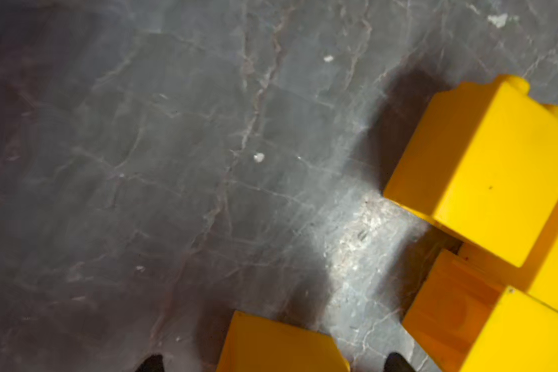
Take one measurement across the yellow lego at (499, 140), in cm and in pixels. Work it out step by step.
Real size ≈ 4.4 cm
Edges: (450, 232), (529, 85)
Size in the image = √((529 − 450)² + (232 − 85)²) = 167 px
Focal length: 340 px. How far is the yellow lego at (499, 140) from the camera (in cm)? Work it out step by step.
Distance from the camera = focal length × real size ÷ size in the image = 340 × 4.4 ÷ 167 = 9.0 cm
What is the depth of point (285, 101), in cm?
11.3
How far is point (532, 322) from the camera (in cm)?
10.0
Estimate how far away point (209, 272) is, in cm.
11.7
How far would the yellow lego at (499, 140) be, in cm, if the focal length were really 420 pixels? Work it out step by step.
Distance from the camera = focal length × real size ÷ size in the image = 420 × 4.4 ÷ 167 = 11.1 cm
